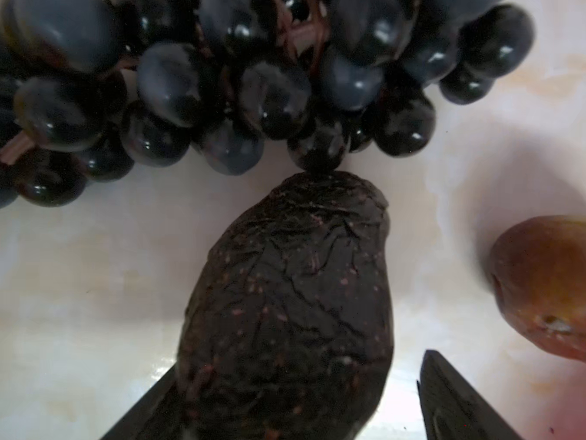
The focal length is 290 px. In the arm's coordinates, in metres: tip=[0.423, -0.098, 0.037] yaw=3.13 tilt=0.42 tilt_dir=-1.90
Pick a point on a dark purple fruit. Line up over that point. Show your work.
Dark purple fruit: at (50, 183)
Spot straight below the gripper: (299, 336)
Gap right in the picture ~ -0.077 m
Gap up in the picture ~ 0.057 m
Picture right, in the arm's axes = (cos(yaw), sin(yaw)) = (cos(3.13), sin(3.13)) = (-1.000, 0.012)
Picture up, in the arm's axes = (-sin(yaw), cos(yaw)) = (-0.012, -1.000)
Move = gap right * picture right + gap up * picture up = -0.077 * (-1.000, 0.012) + 0.057 * (-0.012, -1.000) = (0.076, -0.058) m
Goal = tip + move = (0.423, -0.098) + (0.076, -0.058) = (0.499, -0.156) m
Distance to move = sqrt(0.076**2 + (-0.058)**2) = 0.096 m
Lined up to begin with (within 0.02 m)? 0.096 >= 0.02, so no
